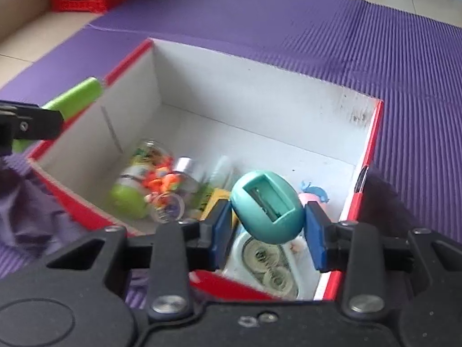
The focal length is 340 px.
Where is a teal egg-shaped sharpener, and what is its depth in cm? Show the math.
Position in the image: (268, 207)
Edge pixels: (247, 173), (289, 241)
Span in the image = sqrt((289 - 247)^2 + (241 - 173)^2) = 80 px
Real span ≈ 3.4 cm
Depth = focal length * real span / span in the image = 340 * 3.4 / 80 = 14.4 cm
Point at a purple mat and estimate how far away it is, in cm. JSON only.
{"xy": [456, 74], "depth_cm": 60.8}
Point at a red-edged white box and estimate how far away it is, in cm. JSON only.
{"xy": [151, 92], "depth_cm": 41.0}
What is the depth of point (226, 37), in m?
0.657
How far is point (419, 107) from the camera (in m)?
0.515
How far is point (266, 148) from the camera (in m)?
0.401
